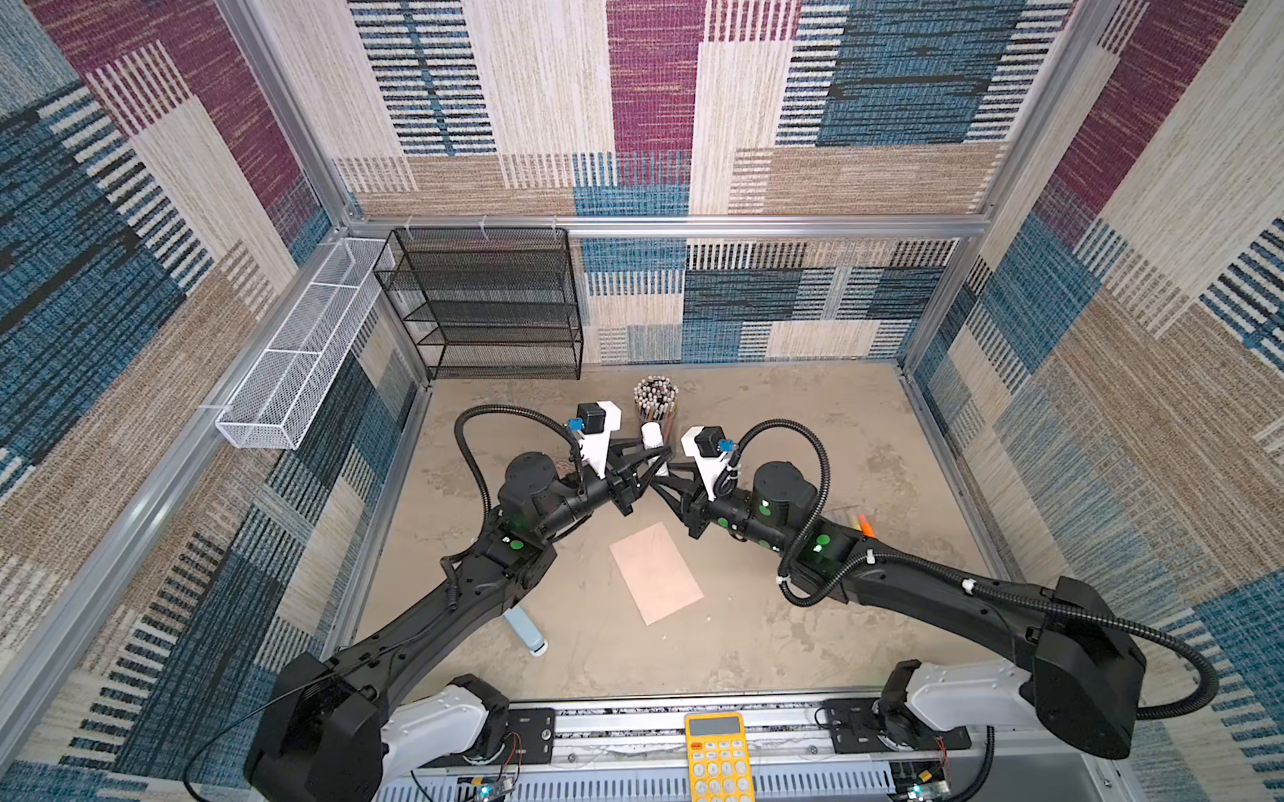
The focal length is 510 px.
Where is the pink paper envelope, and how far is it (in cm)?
(653, 566), 91.3 cm
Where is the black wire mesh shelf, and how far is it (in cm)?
(475, 303), 111.4 cm
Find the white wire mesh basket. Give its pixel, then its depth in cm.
(336, 299), 87.2 cm
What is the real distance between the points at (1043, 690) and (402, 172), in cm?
110.8
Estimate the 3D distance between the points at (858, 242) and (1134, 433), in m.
0.55
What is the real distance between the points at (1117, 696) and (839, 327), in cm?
89.0
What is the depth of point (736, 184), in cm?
92.0
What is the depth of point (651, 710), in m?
0.78
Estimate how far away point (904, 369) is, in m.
1.25
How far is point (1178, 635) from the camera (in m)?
0.64
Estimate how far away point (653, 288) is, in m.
1.10
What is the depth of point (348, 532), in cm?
95.8
